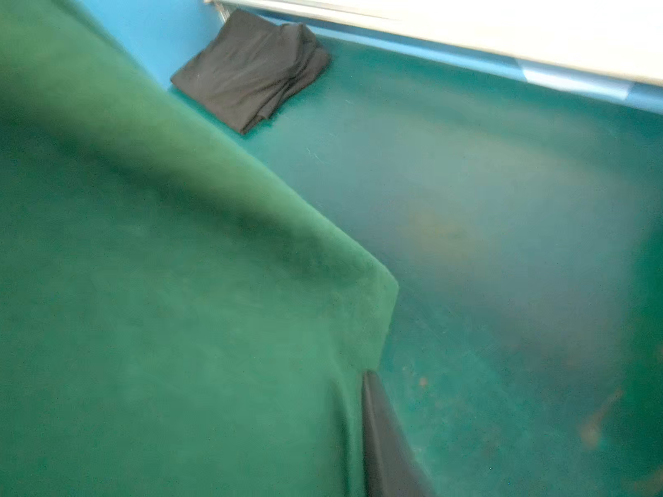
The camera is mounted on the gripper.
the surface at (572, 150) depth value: 34.8 cm.
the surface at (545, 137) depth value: 36.3 cm.
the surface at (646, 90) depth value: 34.2 cm.
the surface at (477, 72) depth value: 43.2 cm.
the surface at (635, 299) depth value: 27.2 cm.
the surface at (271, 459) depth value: 10.4 cm.
